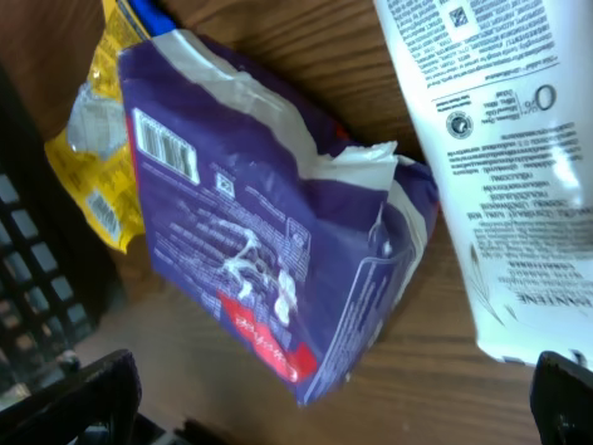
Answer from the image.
<question>How far sideways must you move the gripper to be aligned with the white packet located at (519, 101)? Answer in cm. Roughly is fine. Return JSON. Count left as positive.</question>
<answer>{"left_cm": -5}</answer>
<question>Would you say the end effector should go up or down, in its camera view, to point directly at the white packet located at (519, 101)? Return JSON.</question>
<answer>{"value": "up"}</answer>
<question>Going 1.8cm along the direction the fingers point: short of the white packet located at (519, 101) still? Return JSON.</question>
<answer>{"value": true}</answer>
